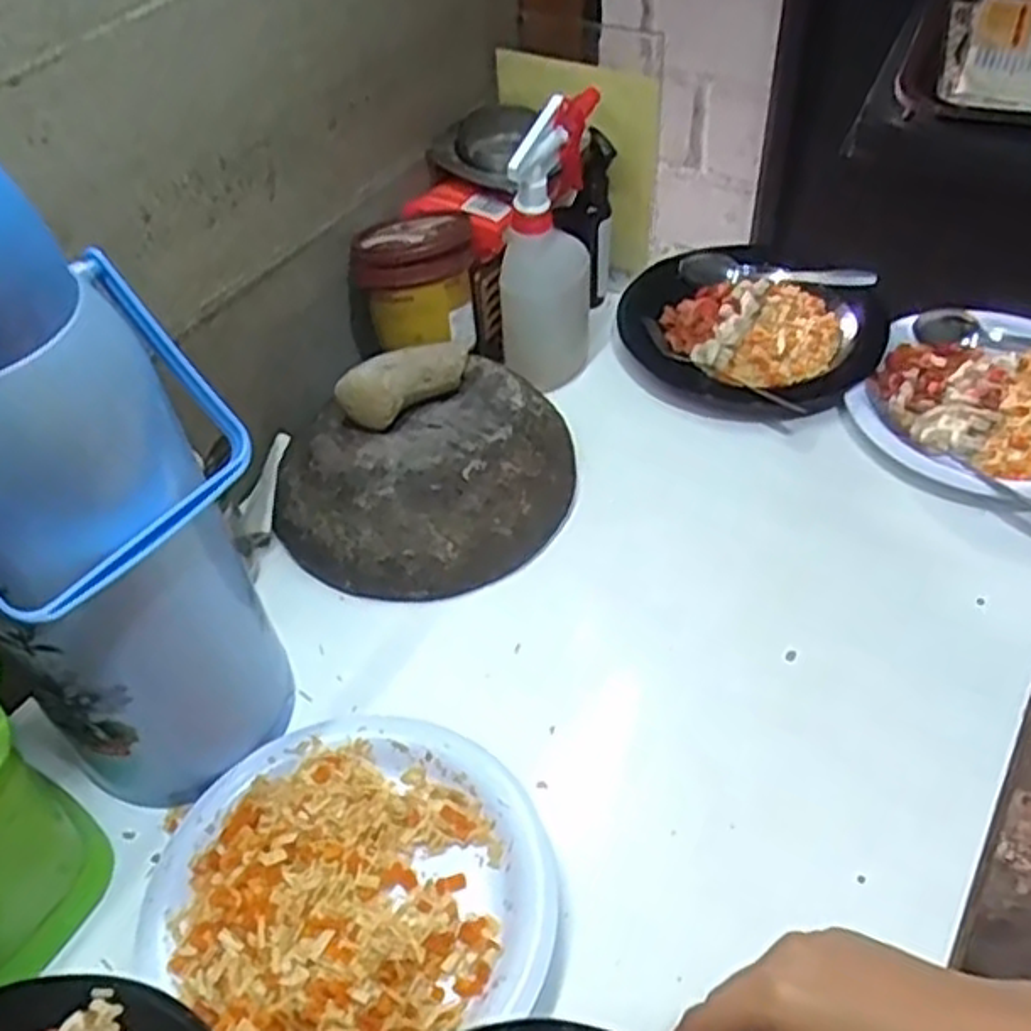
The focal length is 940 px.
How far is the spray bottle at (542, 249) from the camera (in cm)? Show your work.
Endpoints: (555, 94), (544, 391)
Actual size ~ 24.4 cm
Size in pixels = sqrt((555 - 544)**2 + (391 - 94)**2) = 297 px
Depth = focal length * actual size / size in pixels = 940 * 24.4 / 297 = 77.2 cm
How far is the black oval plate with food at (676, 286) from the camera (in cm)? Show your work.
Endpoints: (620, 302), (857, 361)
Actual size ~ 21.7 cm
Size in pixels = sqrt((857 - 620)**2 + (361 - 302)**2) = 244 px
Depth = focal length * actual size / size in pixels = 940 * 21.7 / 244 = 83.6 cm
